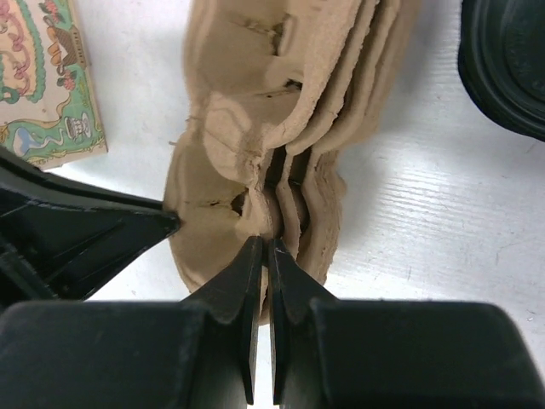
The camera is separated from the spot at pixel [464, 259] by 0.209 m.
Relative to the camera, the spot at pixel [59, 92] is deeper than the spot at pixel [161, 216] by 0.099 m.
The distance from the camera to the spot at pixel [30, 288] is 0.166 m.
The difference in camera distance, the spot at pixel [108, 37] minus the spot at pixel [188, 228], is 0.082 m.
